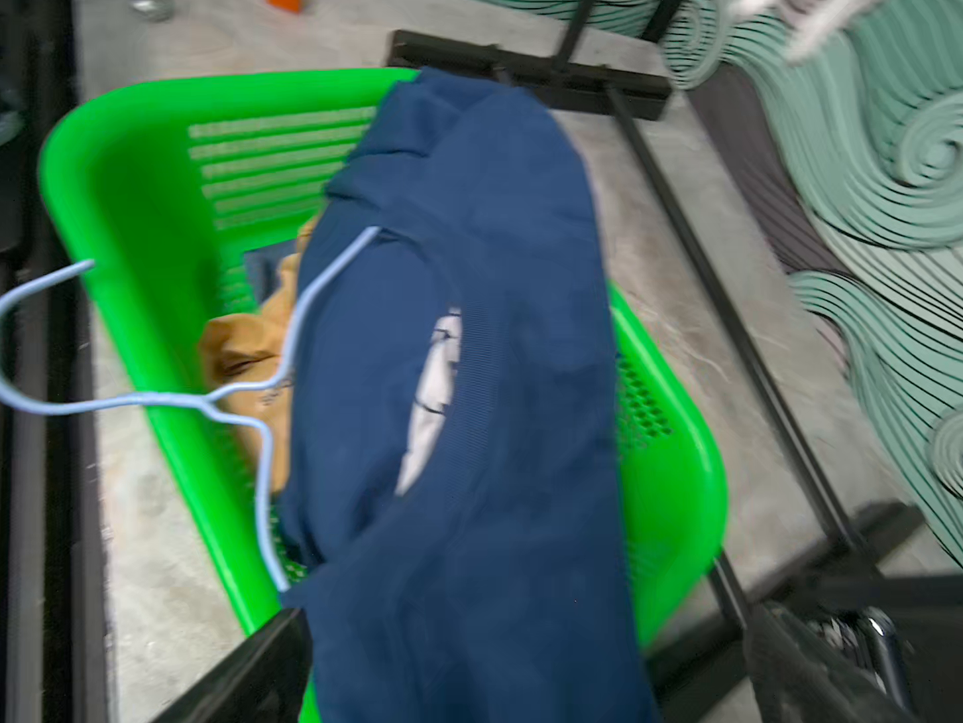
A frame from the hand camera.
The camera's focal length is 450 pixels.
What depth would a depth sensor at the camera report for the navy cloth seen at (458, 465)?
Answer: 200 millimeters
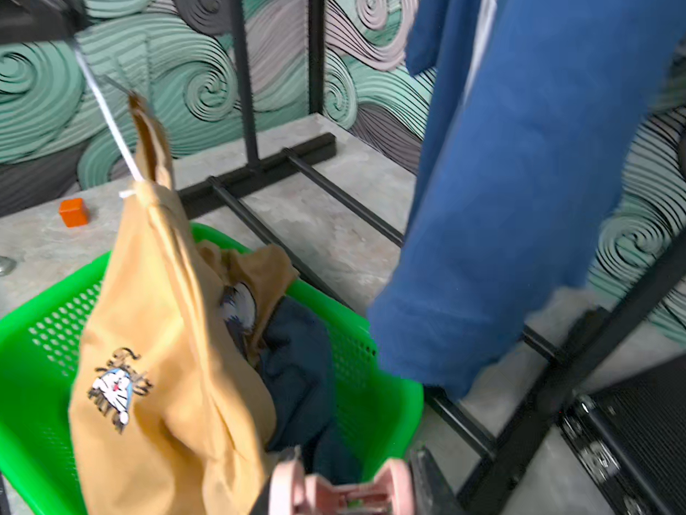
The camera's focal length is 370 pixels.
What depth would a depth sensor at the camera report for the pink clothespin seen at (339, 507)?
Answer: 81 millimeters
